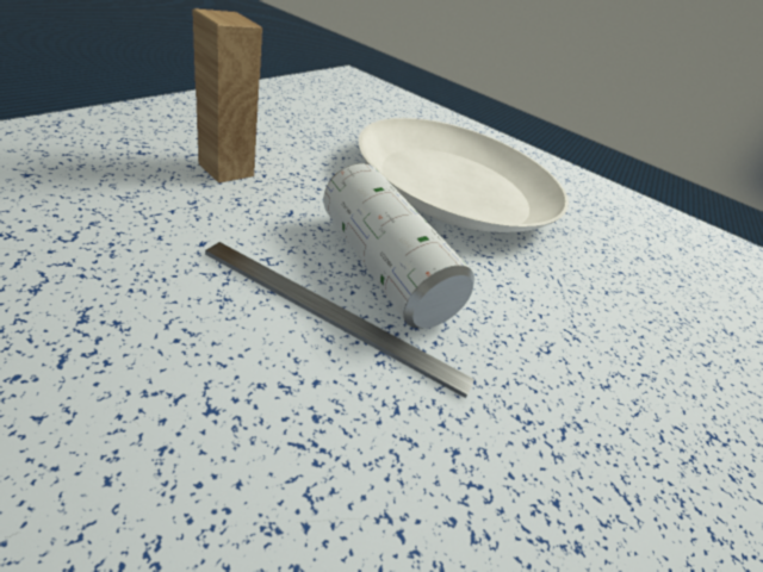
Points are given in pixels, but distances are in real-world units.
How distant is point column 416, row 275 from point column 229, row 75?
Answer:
203 mm
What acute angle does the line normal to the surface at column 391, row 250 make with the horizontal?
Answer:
35°
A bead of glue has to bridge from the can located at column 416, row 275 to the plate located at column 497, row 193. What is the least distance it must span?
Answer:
16 mm
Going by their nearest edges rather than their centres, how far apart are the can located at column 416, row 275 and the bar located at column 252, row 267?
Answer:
11 mm
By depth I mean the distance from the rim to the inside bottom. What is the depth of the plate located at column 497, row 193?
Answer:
25 mm
